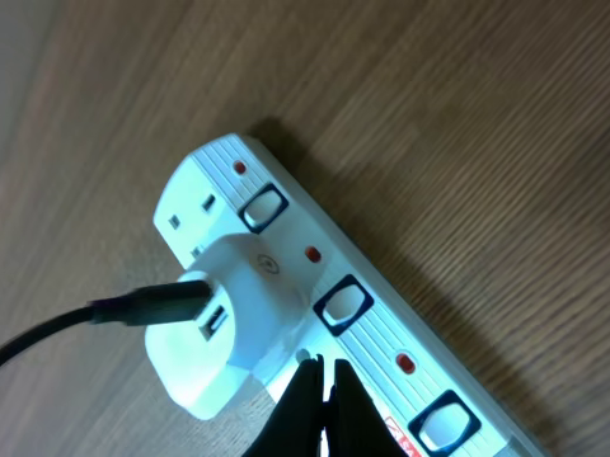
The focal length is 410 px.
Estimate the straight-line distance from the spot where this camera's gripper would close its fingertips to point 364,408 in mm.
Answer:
28

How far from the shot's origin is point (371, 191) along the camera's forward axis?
17.3 cm

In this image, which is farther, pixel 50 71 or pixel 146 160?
pixel 50 71

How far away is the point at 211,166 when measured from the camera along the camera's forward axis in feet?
0.625

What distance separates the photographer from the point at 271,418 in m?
0.067

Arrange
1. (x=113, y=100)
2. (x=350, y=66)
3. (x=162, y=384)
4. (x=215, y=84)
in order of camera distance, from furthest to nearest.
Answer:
(x=113, y=100) → (x=162, y=384) → (x=215, y=84) → (x=350, y=66)

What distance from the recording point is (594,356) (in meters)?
0.129

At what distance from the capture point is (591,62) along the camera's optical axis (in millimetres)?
129

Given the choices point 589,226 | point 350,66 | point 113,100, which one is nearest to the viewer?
point 589,226

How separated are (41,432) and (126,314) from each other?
295 mm

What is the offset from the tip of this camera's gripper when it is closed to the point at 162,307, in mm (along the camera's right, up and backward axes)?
(-48, 10, -34)

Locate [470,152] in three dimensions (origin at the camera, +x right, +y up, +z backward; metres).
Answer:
(0.062, 0.028, -0.150)

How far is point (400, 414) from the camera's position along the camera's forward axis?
5.59 inches

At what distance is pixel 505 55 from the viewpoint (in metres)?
0.143

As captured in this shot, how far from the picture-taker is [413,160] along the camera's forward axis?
0.534 ft

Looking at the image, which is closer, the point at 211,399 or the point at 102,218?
the point at 211,399

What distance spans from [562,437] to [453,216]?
0.084 metres

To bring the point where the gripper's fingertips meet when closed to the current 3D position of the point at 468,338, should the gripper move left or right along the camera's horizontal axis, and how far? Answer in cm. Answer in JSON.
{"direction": "right", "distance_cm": 5.7}

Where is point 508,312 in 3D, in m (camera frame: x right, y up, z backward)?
(0.073, -0.030, -0.143)

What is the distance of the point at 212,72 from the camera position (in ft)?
0.737

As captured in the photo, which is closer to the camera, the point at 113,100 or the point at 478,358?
the point at 478,358

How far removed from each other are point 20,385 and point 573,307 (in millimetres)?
404

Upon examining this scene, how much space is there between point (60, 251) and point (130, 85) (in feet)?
0.452

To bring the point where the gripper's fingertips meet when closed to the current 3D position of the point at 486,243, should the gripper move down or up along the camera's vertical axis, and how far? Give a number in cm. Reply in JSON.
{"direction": "up", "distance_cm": 2.9}

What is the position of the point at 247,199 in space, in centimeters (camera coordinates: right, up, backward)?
(-2.5, 1.2, -18.0)

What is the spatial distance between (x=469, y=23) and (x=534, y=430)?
15.0cm

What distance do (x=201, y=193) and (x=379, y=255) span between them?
8.6 cm
